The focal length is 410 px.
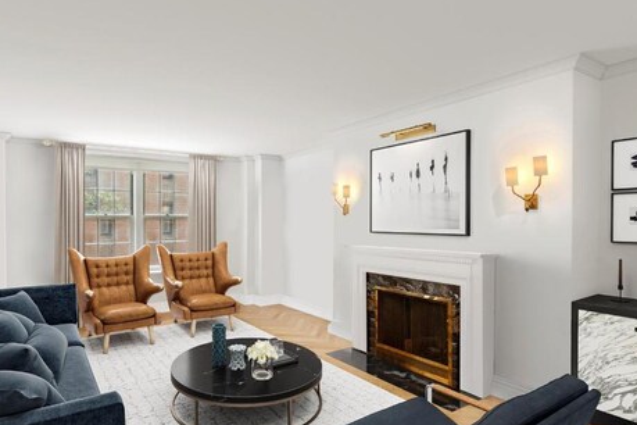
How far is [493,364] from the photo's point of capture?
3.66 meters

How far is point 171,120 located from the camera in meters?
4.62

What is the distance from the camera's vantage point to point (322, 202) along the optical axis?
6.47 metres

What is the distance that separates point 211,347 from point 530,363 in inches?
105

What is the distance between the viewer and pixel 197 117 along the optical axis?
4.52 metres

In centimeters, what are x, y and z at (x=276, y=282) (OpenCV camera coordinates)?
(-76, 124, 737)

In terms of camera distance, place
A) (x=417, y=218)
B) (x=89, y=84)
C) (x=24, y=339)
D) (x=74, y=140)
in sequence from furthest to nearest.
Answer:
1. (x=74, y=140)
2. (x=417, y=218)
3. (x=89, y=84)
4. (x=24, y=339)

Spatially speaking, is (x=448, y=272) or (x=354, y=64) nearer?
(x=354, y=64)

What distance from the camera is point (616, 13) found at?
2394 mm

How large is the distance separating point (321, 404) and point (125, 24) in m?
3.04

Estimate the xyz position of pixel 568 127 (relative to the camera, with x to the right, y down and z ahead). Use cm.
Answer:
(186, -64, 315)

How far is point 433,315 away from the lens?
158 inches

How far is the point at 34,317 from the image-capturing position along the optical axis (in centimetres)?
348

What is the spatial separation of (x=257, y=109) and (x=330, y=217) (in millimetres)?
2486

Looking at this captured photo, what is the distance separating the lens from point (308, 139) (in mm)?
5916

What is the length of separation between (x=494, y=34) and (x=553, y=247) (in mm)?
1672

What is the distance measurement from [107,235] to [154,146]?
1610mm

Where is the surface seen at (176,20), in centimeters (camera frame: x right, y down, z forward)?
(-82, -111, 232)

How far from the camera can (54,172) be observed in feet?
18.9

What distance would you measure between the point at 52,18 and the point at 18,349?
72.2 inches

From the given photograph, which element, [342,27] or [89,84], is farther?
[89,84]

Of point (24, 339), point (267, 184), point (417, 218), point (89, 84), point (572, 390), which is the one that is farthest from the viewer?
point (267, 184)

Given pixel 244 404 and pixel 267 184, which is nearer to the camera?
pixel 244 404
